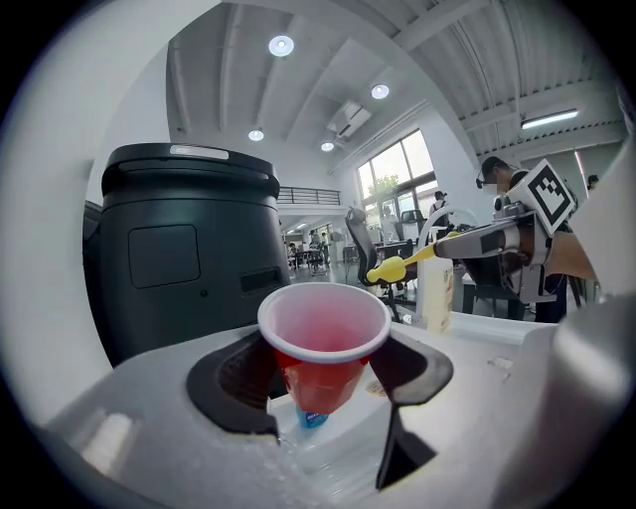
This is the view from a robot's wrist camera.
Q: Which one is more distant from the lens: the point at (257, 127) or the cup @ (323, 329)?
A: point at (257, 127)
Q: Out of the point at (236, 130) and the point at (259, 194), which one is the farther away?
A: point at (236, 130)
Q: Distance from the point at (286, 147) to the cup @ (323, 329) (m)? Digits only.
A: 6.65
Q: Compute the depth of the point at (286, 147) in camera coordinates. Answer in m. Digits only.
A: 5.19
Q: In this photo, does the point at (248, 260) lie less than 0.2 m from the point the shot was taken from? Yes or no?
A: no
